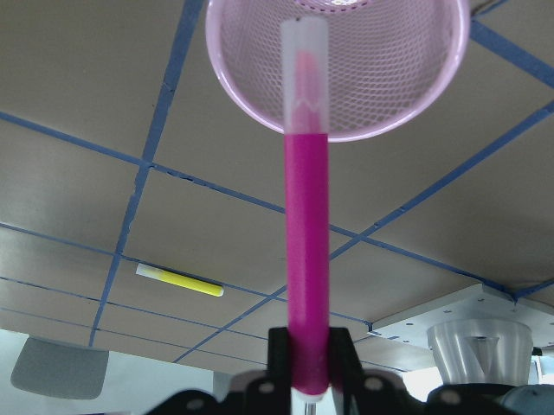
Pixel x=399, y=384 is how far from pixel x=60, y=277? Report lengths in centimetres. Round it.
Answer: approximately 68 cm
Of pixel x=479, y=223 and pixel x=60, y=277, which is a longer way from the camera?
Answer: pixel x=60, y=277
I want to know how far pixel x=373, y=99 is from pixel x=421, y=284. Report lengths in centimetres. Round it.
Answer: approximately 42 cm
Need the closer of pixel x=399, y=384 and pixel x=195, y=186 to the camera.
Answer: pixel x=399, y=384
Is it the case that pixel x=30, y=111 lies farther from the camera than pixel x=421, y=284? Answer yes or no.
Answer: no
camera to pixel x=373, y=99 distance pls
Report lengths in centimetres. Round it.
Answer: approximately 18 cm
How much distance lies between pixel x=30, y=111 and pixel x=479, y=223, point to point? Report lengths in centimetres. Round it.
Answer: approximately 42 cm
